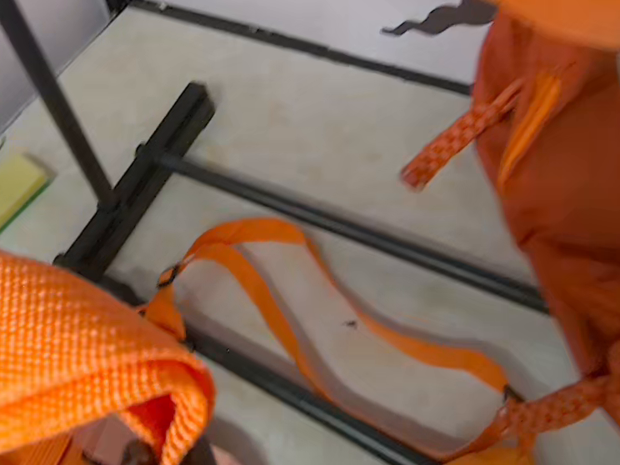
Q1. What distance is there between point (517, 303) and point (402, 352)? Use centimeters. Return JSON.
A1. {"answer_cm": 10.9}

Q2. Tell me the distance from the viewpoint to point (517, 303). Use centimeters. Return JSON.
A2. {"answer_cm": 56.1}

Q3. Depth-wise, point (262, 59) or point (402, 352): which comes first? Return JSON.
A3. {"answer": "point (402, 352)"}

